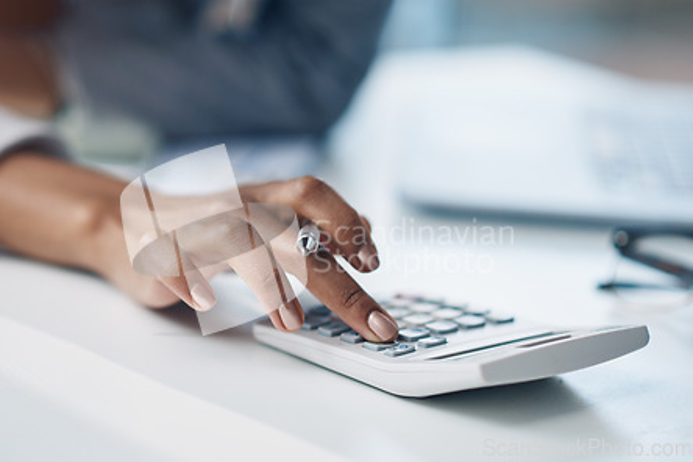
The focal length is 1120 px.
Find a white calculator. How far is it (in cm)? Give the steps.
Pixel: (448, 348)
Edges: (255, 336), (639, 348)
Apparent size = sqrt((639 - 255)^2 + (348 - 336)^2) = 384 px
True size ≈ 17.0 cm
Depth = focal length * true size / apparent size = 1120 * 17.0 / 384 = 49.6 cm
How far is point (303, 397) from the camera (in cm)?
48.6
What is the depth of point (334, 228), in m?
0.541
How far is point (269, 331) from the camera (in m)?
0.537
